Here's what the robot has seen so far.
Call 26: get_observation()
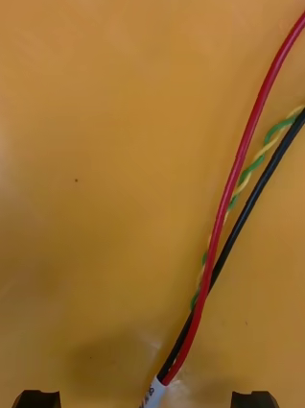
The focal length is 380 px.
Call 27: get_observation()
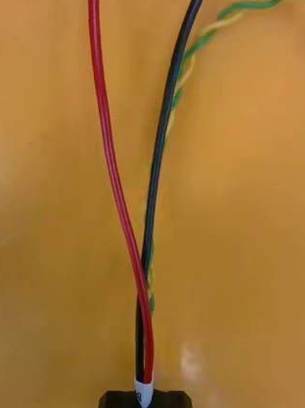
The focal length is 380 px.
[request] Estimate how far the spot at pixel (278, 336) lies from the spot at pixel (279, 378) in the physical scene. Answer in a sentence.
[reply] A string stretched from the spot at pixel (279, 378) to the spot at pixel (278, 336) would measure 16 mm.
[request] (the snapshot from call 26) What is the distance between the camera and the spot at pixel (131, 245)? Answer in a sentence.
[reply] From where the picture was taken, the spot at pixel (131, 245) is about 96 mm away.
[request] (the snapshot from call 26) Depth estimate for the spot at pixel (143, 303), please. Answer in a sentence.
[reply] The camera is separated from the spot at pixel (143, 303) by 102 mm.
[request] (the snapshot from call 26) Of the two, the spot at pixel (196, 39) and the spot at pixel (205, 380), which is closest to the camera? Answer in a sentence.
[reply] Depth-wise, of the spot at pixel (196, 39) and the spot at pixel (205, 380), the nearer is the spot at pixel (196, 39).
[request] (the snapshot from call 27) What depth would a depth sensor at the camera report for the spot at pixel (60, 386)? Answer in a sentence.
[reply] The spot at pixel (60, 386) appears at a camera distance of 112 mm.
